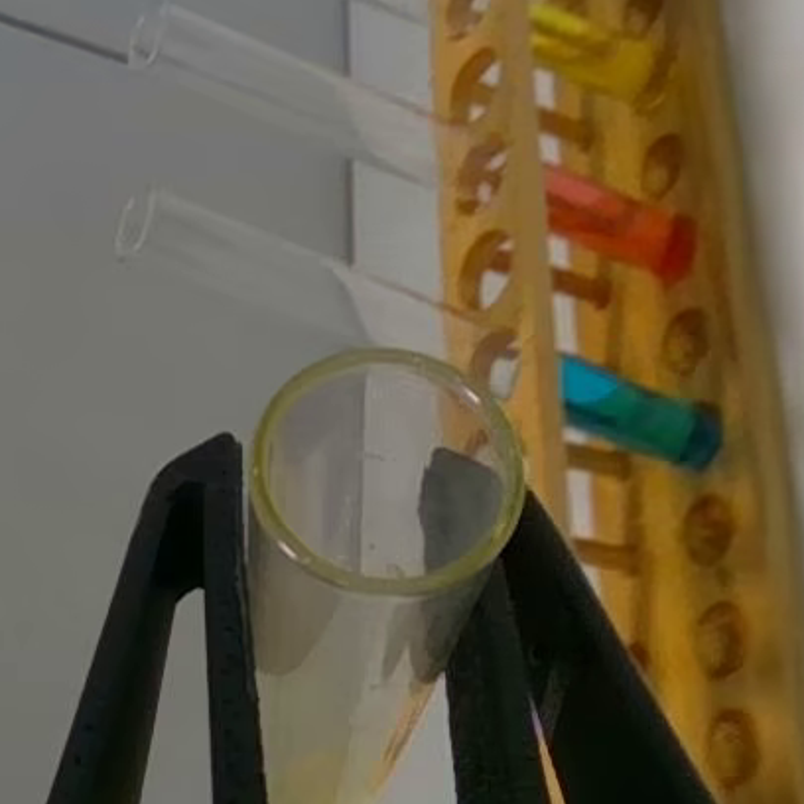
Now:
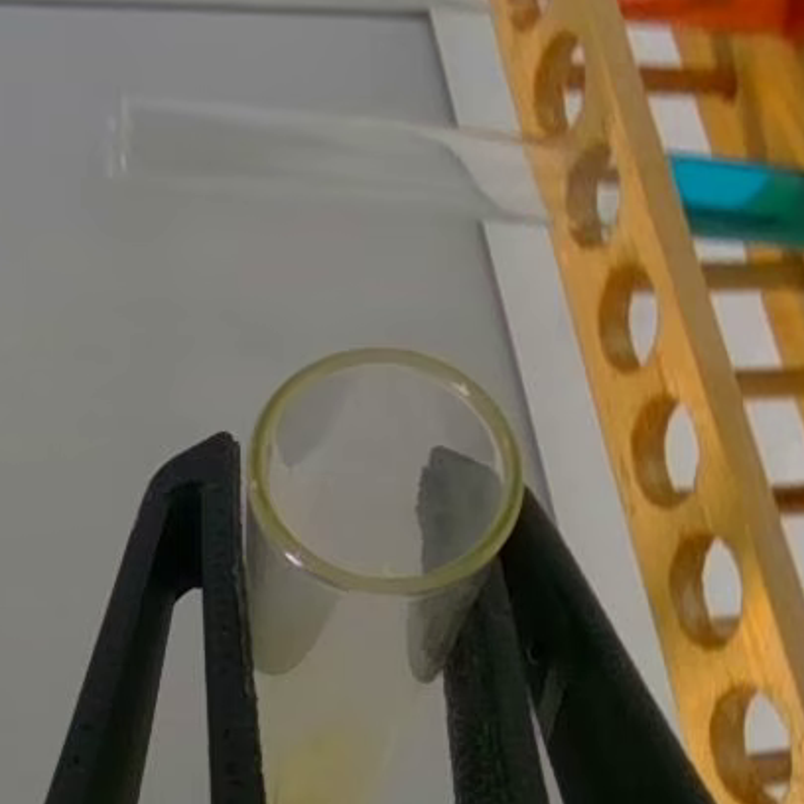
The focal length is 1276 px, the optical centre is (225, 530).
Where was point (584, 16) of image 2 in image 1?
[520, 221]
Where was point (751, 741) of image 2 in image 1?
out of view
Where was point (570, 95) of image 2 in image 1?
[490, 279]
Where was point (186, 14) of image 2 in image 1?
[141, 74]
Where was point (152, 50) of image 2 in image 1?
[104, 97]
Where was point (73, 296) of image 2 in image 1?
out of view
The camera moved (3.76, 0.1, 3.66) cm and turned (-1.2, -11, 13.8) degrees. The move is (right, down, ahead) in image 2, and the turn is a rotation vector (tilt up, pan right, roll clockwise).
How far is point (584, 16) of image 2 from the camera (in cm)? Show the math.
Match in image 1: (520, 221)
Lens distortion: small
Corrected for the turn = (520, 221) rotated by (1.2, 11, -13.8) degrees = (700, 77)
Shift in x = 700 − 584 = 116 px
Pixels from centre = 700 − 225 = 475 px
Depth = (focal length × move right − pixels from centre × move ahead) / shift = (1276 × 3.76 − 475 × 3.66) / 116 = (4797.76 − 1738.5) / 116 = 3059.26 / 116 = 26.4 cm
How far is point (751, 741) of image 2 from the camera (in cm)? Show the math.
Match in image 1: out of view, so can't triangulate
Estimated depth ≈ 24.8 cm
